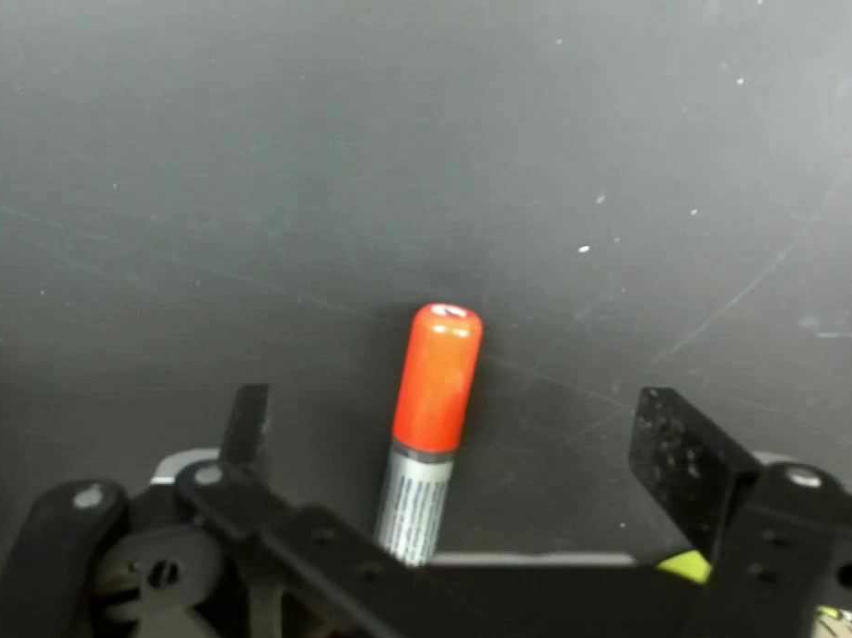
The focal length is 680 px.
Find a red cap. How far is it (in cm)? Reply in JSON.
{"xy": [448, 325], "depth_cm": 17.0}
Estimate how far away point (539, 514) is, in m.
0.201
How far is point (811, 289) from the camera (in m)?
0.179
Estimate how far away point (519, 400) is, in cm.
19.0
